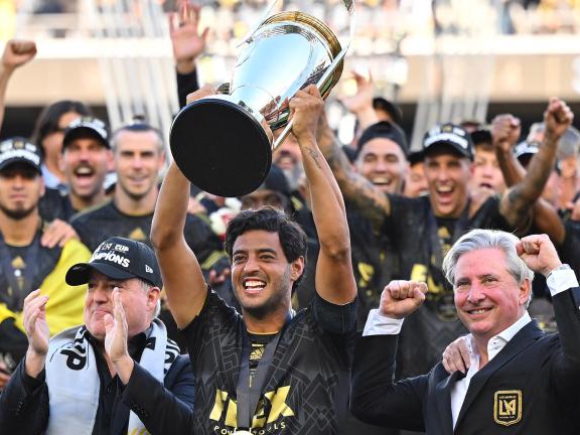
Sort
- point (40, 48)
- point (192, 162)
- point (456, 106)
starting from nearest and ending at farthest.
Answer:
point (192, 162), point (456, 106), point (40, 48)

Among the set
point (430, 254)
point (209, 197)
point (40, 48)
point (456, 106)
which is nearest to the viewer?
point (430, 254)

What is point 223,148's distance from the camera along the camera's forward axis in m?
8.47

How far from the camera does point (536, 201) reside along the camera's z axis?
1316 centimetres

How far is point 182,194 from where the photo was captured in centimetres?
943

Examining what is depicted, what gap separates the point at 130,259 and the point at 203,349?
85 centimetres

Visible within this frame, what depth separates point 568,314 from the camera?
8.55m

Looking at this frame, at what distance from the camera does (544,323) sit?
41.5 feet

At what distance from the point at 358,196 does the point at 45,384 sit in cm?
343

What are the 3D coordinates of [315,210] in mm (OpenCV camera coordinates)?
(81, -21, 9158)

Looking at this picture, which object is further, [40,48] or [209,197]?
[40,48]

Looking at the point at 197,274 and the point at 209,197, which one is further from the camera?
the point at 209,197

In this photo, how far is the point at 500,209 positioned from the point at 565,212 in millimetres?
2546

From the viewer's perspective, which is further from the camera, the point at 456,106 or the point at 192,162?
the point at 456,106

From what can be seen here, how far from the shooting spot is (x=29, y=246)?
13.5 m

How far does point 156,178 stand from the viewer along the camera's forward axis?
14322 mm

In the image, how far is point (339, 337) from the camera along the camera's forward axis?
31.0ft

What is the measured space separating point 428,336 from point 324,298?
3.76 m

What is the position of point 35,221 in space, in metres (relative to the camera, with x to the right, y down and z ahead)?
(-1.20, 0.02, 13.68)

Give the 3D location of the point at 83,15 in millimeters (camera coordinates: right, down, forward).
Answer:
(-2936, -2865, 41002)

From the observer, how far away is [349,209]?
531 inches

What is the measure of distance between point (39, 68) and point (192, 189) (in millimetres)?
24504

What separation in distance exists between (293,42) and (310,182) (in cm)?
47
